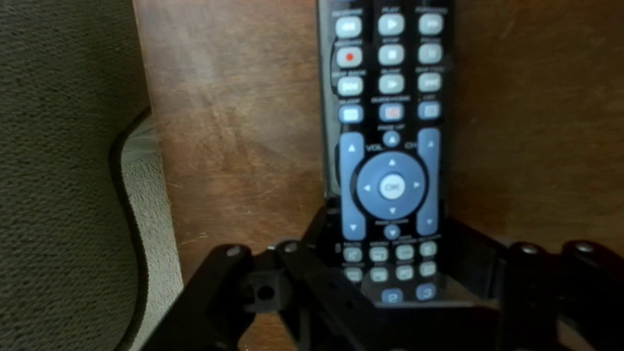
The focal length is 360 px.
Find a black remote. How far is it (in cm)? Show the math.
Location: (384, 37)
Edges: (325, 151), (445, 151)
Span in the image = 445 - 325 = 120 px
Real span ≈ 4.8 cm
Depth = focal length * real span / span in the image = 360 * 4.8 / 120 = 14.4 cm
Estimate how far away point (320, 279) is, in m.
0.099
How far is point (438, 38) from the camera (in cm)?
13.6
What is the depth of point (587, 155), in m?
0.162
